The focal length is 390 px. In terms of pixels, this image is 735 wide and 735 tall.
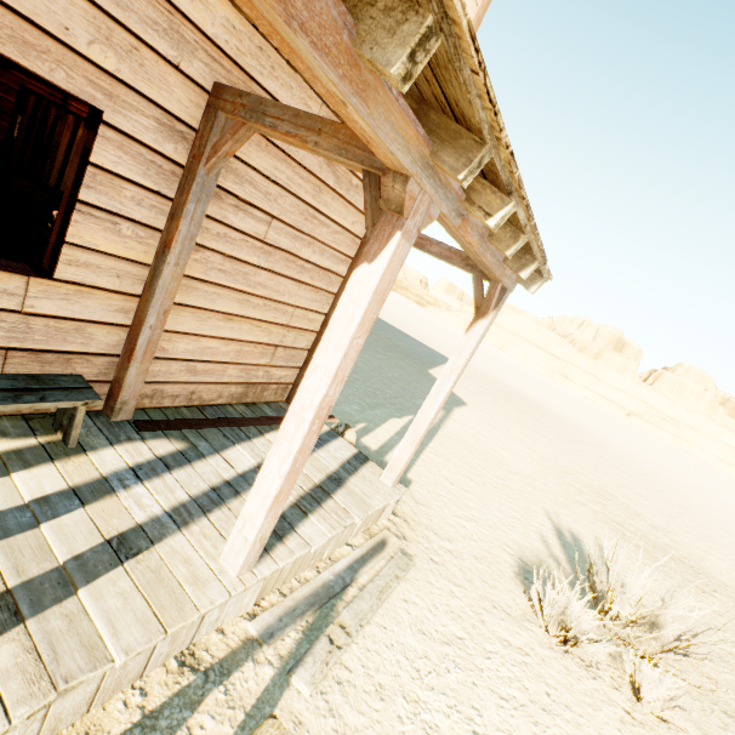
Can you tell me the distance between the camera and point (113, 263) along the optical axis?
2.92m

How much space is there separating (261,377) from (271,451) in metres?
2.60

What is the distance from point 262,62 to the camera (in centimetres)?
300

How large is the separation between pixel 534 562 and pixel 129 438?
5456 millimetres

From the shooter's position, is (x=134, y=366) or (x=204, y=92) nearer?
(x=204, y=92)

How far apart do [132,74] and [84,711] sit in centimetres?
356

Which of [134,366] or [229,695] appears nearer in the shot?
[229,695]

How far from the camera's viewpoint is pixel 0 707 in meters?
1.53

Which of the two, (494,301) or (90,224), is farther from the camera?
(494,301)

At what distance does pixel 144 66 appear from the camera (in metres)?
2.48

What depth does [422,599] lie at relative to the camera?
3.80m

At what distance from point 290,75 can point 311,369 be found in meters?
2.60

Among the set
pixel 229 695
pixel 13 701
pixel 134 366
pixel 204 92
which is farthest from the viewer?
pixel 134 366

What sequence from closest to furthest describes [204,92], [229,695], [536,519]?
[229,695] → [204,92] → [536,519]

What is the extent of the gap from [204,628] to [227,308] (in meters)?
2.71

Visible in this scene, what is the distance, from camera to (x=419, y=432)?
14.7 feet

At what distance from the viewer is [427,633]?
3437 millimetres

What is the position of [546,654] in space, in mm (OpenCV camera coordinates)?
(1827, 2929, 3912)

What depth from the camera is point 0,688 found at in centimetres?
158

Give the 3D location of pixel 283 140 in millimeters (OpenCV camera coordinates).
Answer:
(-563, -1521, 2617)

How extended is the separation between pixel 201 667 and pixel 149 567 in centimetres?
70

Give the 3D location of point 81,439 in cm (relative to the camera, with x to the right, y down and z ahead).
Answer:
(-220, 56, 302)

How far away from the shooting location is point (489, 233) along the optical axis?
2.92 metres
